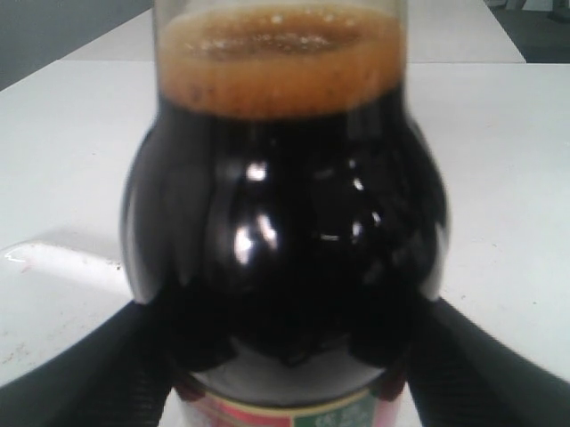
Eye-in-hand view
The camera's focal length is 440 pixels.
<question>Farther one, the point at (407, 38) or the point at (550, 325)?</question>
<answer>The point at (407, 38)</answer>
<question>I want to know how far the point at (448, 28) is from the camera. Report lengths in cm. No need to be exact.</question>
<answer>68 cm</answer>
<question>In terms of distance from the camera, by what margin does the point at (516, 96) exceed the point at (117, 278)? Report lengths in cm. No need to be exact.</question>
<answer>19 cm</answer>
